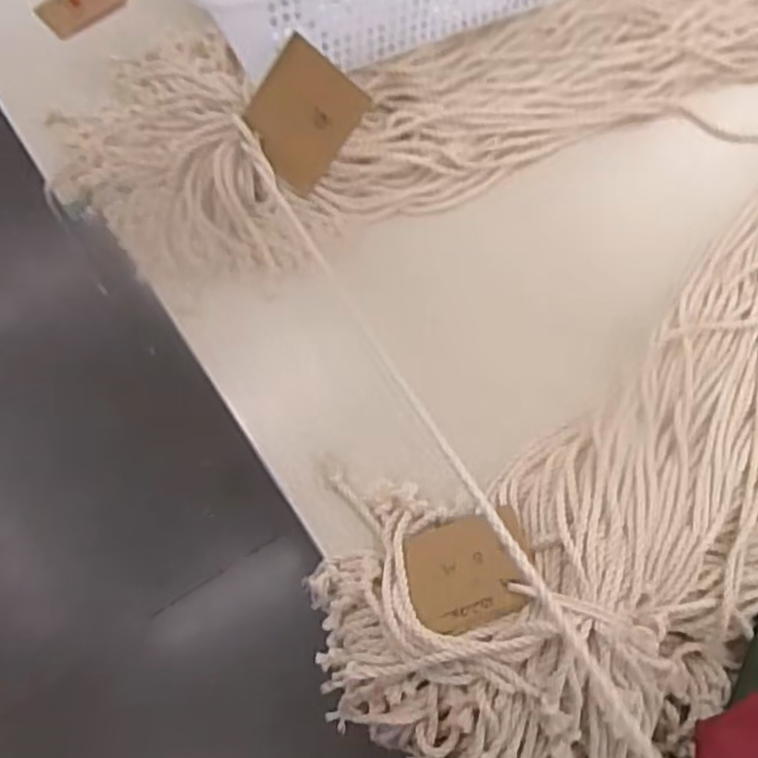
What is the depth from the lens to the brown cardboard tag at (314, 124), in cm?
71.6
